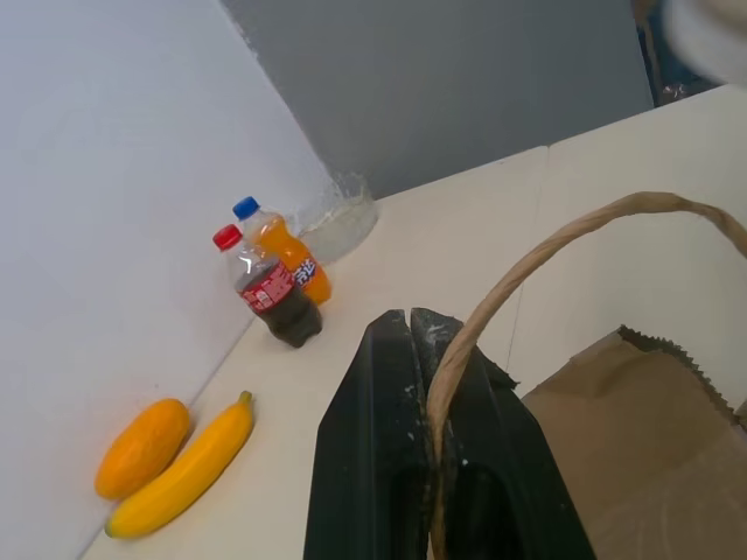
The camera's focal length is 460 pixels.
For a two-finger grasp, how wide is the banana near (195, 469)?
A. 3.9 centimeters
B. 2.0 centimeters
A
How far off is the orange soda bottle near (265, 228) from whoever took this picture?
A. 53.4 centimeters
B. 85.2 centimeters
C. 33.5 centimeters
A
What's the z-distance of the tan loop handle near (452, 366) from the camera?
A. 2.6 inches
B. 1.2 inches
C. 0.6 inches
A
